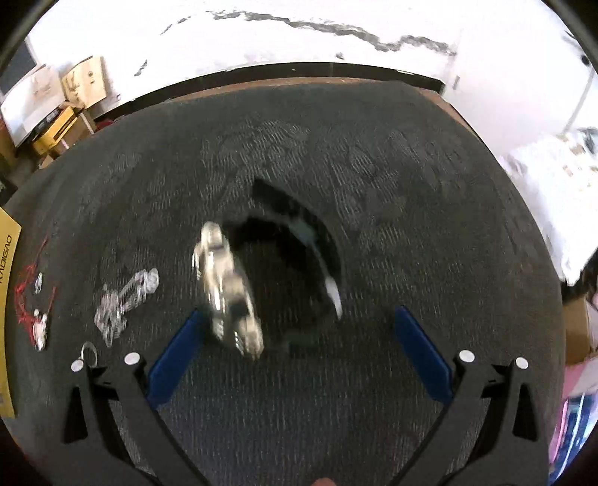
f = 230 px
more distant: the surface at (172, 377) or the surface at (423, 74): The surface at (423, 74).
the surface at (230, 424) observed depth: 0.086 meters.
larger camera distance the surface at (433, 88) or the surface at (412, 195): The surface at (433, 88).
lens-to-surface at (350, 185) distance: 0.151 meters.
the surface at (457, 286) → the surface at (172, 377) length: 0.159 meters.
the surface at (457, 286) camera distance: 0.118 meters.
